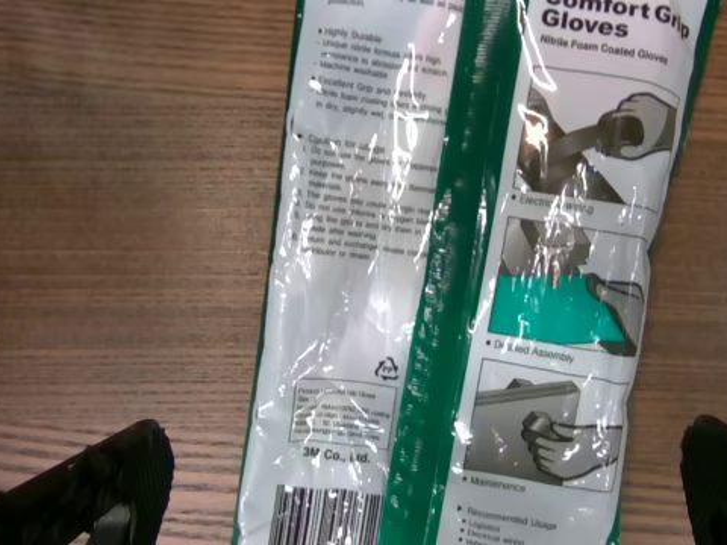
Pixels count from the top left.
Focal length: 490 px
1. If I want to set a napkin beside the barcode on the side away from the package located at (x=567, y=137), which side of the barcode is that in the image, left or right?
left
2. Answer true or false: in the wrist camera view, the gripper is to the left of the package.
true
3. Using top-left origin pixel coordinates, which of the barcode or the package has the minimum vertical coordinate?
the package
